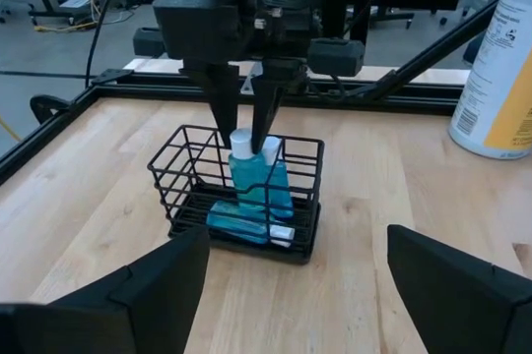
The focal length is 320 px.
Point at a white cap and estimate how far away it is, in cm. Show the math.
Pixel: (241, 134)
Edge pixels: (240, 129), (242, 158)
Size in the image = √((242 - 240)² + (158 - 129)²) = 29 px
Physical size ≈ 2.7 cm
Depth = focal length × physical size / size in the image = 320 × 2.7 / 29 = 29.8 cm
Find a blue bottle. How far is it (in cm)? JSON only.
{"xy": [279, 180], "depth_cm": 30.9}
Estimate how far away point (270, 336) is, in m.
0.27
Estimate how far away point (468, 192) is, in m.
0.38
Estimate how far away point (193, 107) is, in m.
0.56
